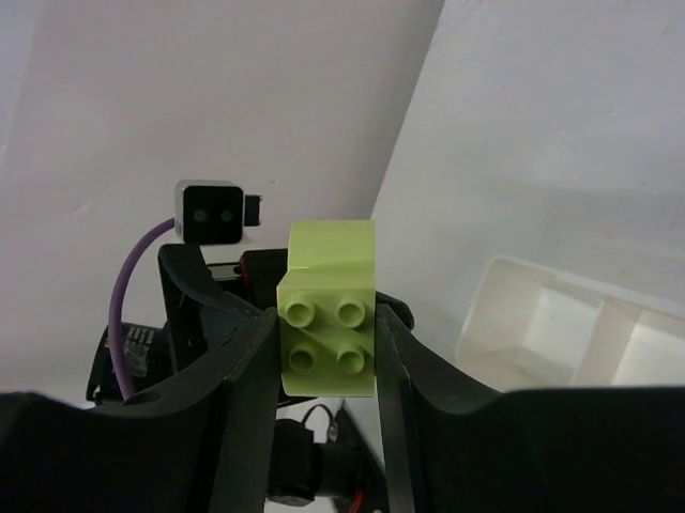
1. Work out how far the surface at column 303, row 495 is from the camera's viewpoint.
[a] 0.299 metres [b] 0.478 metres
b
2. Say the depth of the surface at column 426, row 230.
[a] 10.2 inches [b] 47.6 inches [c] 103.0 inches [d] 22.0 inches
d
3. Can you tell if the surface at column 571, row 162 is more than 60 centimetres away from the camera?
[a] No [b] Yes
a
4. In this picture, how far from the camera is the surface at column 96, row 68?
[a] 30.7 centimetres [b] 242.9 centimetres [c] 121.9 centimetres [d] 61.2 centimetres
d
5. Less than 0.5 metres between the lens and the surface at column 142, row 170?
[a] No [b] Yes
a
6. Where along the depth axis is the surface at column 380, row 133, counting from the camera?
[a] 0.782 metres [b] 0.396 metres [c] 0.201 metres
a
